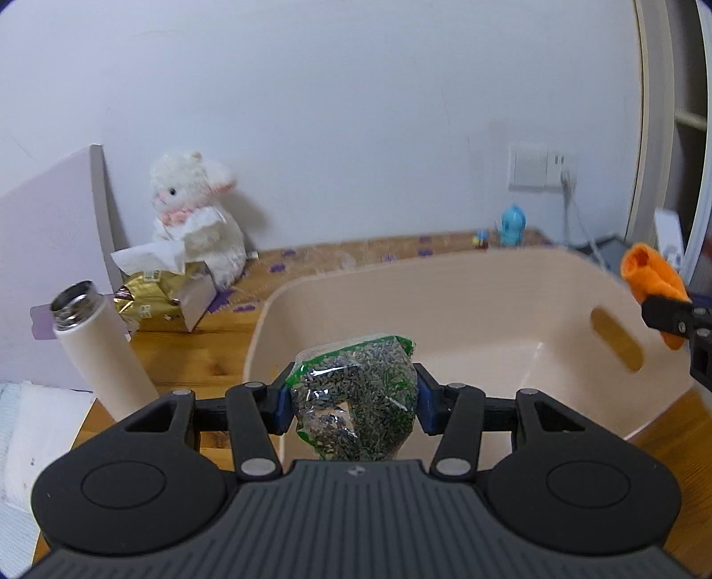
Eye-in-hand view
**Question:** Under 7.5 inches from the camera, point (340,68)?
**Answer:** No

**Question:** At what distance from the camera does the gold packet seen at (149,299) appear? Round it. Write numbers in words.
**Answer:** Sixteen inches

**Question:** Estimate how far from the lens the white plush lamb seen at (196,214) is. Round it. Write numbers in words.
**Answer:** Eighteen inches

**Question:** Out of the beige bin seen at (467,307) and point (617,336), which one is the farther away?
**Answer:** The beige bin seen at (467,307)

